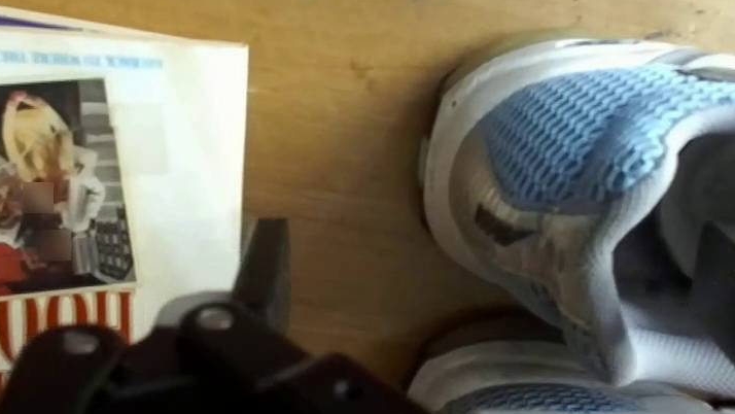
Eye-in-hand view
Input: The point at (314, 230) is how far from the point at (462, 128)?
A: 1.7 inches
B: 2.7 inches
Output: B: 2.7 inches
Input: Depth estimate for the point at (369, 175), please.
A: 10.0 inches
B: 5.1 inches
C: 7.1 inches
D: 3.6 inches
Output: A: 10.0 inches
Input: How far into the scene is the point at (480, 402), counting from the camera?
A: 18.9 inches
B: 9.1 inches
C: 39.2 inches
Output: B: 9.1 inches
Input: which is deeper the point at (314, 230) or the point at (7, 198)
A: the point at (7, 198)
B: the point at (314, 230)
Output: B: the point at (314, 230)
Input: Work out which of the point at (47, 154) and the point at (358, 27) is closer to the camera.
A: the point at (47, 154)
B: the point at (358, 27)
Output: A: the point at (47, 154)
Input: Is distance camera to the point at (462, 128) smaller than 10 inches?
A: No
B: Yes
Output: B: Yes
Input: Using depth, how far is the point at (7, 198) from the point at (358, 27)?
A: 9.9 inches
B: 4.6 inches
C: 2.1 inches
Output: B: 4.6 inches
